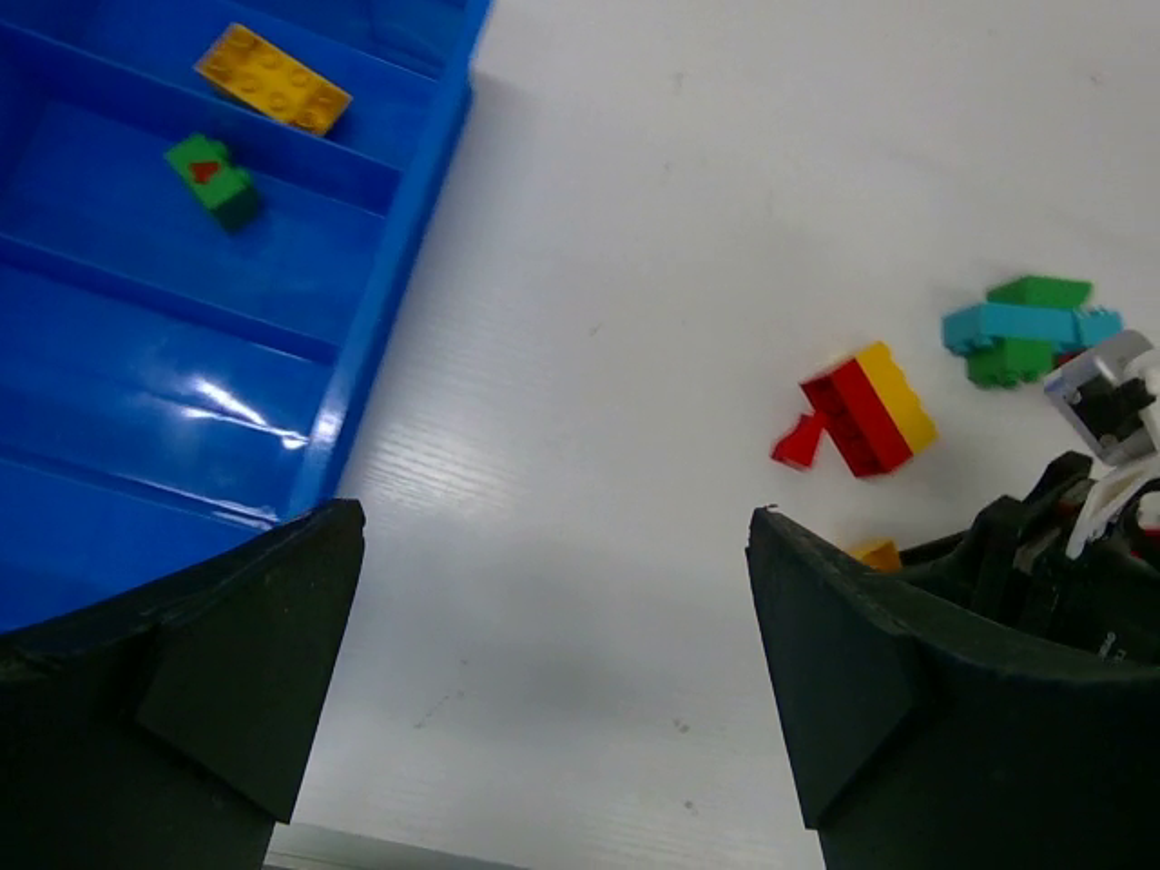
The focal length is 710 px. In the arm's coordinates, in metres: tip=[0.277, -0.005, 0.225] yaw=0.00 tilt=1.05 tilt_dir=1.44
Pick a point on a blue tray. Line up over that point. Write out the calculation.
Blue tray: at (187, 363)
Going straight down, the gripper lands at: (475, 537)
Offset right in the picture ≈ -0.138 m
Offset up in the picture ≈ 0.080 m
Picture right, in the arm's axes = (cos(yaw), sin(yaw)) = (cos(0.00), sin(0.00)) = (1.000, 0.000)
Picture up, in the arm's axes = (-sin(yaw), cos(yaw)) = (0.000, 1.000)
Move = offset right × picture right + offset up × picture up = -0.138 × (1.000, 0.000) + 0.080 × (0.000, 1.000) = (-0.138, 0.080) m
Goal = tip + move = (0.277, -0.005) + (-0.138, 0.080) = (0.139, 0.075) m
Length of the move = √((-0.138)² + 0.080²) = 0.160 m
Lined up before moving (within 0.02 m)? 0.160 ≥ 0.02, so no
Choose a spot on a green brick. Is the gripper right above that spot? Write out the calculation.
Green brick: at (1037, 290)
Going straight down, the gripper lands at: (475, 537)
Offset right in the picture ≈ 0.316 m
Offset up in the picture ≈ 0.143 m
Picture right, in the arm's axes = (cos(yaw), sin(yaw)) = (cos(0.00), sin(0.00)) = (1.000, 0.000)
Picture up, in the arm's axes = (-sin(yaw), cos(yaw)) = (0.000, 1.000)
Move = offset right × picture right + offset up × picture up = 0.316 × (1.000, 0.000) + 0.143 × (0.000, 1.000) = (0.316, 0.143) m
Goal = tip + move = (0.277, -0.005) + (0.316, 0.143) = (0.593, 0.138) m
Length of the move = √(0.316² + 0.143²) = 0.347 m
Lined up (within 0.02 m)? 0.347 ≥ 0.02, so no
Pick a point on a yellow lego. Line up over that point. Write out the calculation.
Yellow lego: at (243, 64)
Going straight down, the gripper lands at: (475, 537)
Offset right in the picture ≈ -0.119 m
Offset up in the picture ≈ 0.221 m
Picture right, in the arm's axes = (cos(yaw), sin(yaw)) = (cos(0.00), sin(0.00)) = (1.000, 0.000)
Picture up, in the arm's axes = (-sin(yaw), cos(yaw)) = (0.000, 1.000)
Move = offset right × picture right + offset up × picture up = -0.119 × (1.000, 0.000) + 0.221 × (0.000, 1.000) = (-0.119, 0.221) m
Goal = tip + move = (0.277, -0.005) + (-0.119, 0.221) = (0.158, 0.216) m
Length of the move = √((-0.119)² + 0.221²) = 0.251 m
Lined up before moving (within 0.02 m)? 0.251 ≥ 0.02, so no
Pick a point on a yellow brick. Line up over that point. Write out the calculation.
Yellow brick: at (903, 406)
Going straight down, the gripper lands at: (475, 537)
Offset right in the picture ≈ 0.223 m
Offset up in the picture ≈ 0.071 m
Picture right, in the arm's axes = (cos(yaw), sin(yaw)) = (cos(0.00), sin(0.00)) = (1.000, 0.000)
Picture up, in the arm's axes = (-sin(yaw), cos(yaw)) = (0.000, 1.000)
Move = offset right × picture right + offset up × picture up = 0.223 × (1.000, 0.000) + 0.071 × (0.000, 1.000) = (0.223, 0.071) m
Goal = tip + move = (0.277, -0.005) + (0.223, 0.071) = (0.500, 0.066) m
Length of the move = √(0.223² + 0.071²) = 0.234 m
Lined up before moving (within 0.02 m)? 0.234 ≥ 0.02, so no
